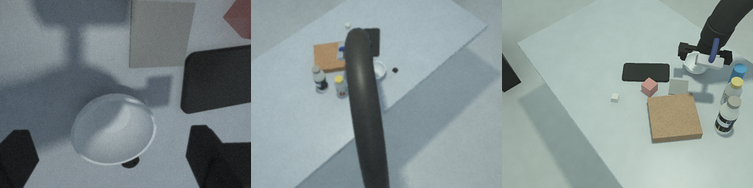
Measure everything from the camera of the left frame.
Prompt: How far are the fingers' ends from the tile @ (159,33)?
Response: 4.2 inches.

